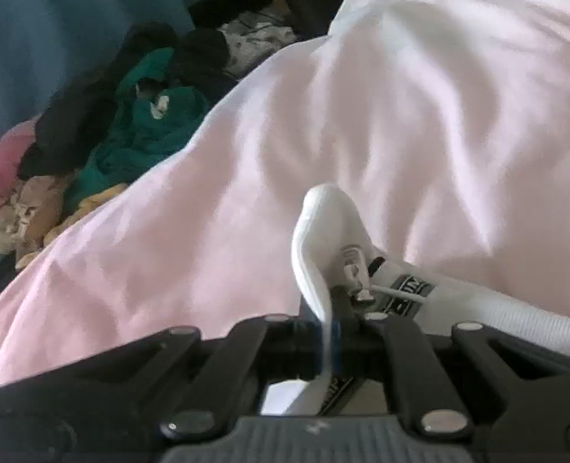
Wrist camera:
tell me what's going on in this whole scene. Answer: a black gripper at the bottom is pinching a white piece of fabric with dark printed lettering on it. behind it is a big rumpled stretch of pale pink cloth that looks like bedding. a messy heap of dark, green and tan fabric sits in the upper left, next to something blue.
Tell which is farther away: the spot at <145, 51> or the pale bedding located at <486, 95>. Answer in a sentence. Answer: The spot at <145, 51>, it's more distant.
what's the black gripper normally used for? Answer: it's used for grabbing and holding things so they can be picked up or moved.
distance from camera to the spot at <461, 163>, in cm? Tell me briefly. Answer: Approximately 19.0 centimeters.
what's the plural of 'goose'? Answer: geese
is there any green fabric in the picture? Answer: yes, there's some green fabric in the upper left.
